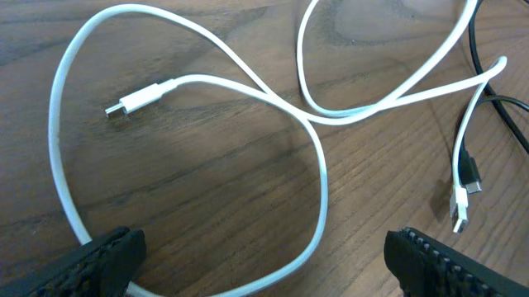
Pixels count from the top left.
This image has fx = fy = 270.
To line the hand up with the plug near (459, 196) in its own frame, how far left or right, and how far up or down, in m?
right by 0.118, down by 0.025

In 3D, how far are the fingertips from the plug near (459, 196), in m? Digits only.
0.136

